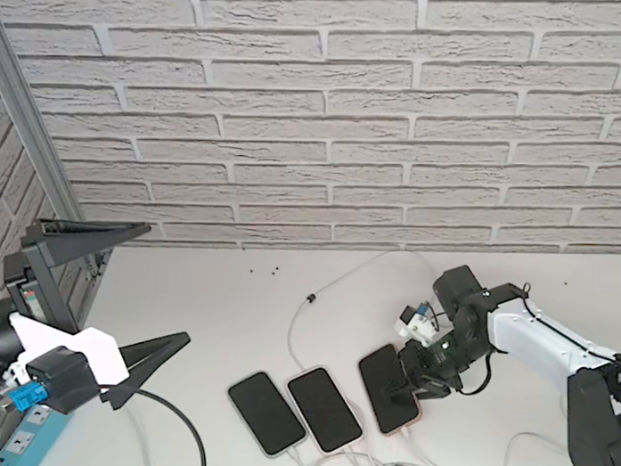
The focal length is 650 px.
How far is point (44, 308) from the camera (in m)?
0.429
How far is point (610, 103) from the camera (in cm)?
101.1
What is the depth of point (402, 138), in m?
1.054
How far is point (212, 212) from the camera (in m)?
1.179
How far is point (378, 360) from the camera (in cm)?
107.0
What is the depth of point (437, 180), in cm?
112.1
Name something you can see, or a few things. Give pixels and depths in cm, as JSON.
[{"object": "phone with pink case", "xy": [319, 401], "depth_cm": 101.8}]
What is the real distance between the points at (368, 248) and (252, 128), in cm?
32.2
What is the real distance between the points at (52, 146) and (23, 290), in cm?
75.7
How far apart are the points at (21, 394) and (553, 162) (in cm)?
93.8
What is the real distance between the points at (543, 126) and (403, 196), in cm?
26.2
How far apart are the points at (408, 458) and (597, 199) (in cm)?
58.3
